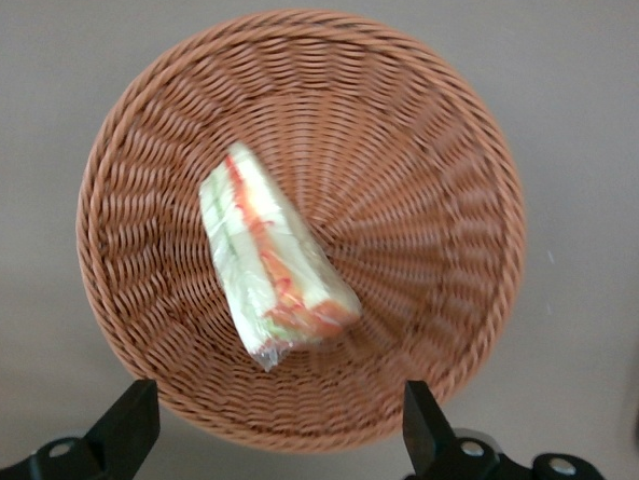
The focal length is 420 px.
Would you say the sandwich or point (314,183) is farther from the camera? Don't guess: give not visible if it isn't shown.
Point (314,183) is farther.
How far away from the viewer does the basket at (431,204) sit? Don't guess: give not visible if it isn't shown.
The depth is 308mm.
